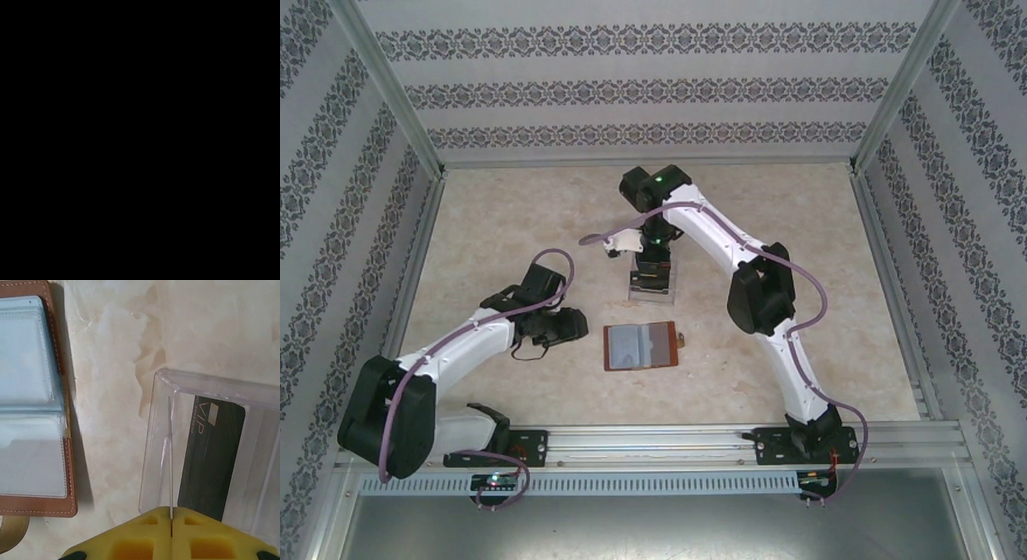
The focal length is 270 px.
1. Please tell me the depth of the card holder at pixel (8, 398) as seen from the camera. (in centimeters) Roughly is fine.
about 19 centimetres
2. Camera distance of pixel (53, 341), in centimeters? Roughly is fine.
about 18 centimetres
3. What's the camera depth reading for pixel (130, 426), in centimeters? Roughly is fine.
about 19 centimetres
